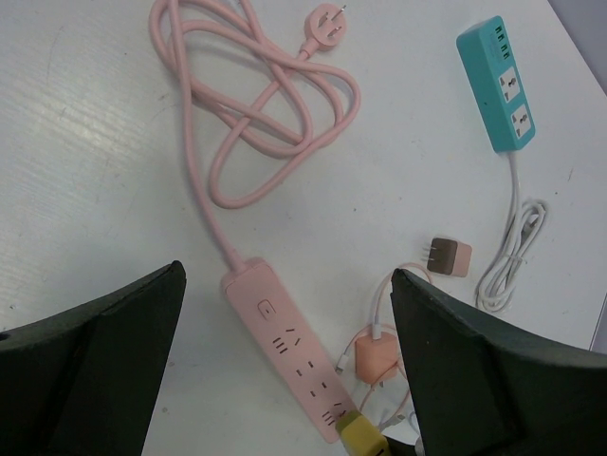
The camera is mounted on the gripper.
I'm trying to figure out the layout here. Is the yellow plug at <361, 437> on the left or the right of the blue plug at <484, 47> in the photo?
Left.
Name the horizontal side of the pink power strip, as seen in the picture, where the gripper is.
Right.
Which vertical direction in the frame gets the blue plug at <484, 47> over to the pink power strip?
Down.
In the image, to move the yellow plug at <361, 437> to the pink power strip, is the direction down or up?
Up.
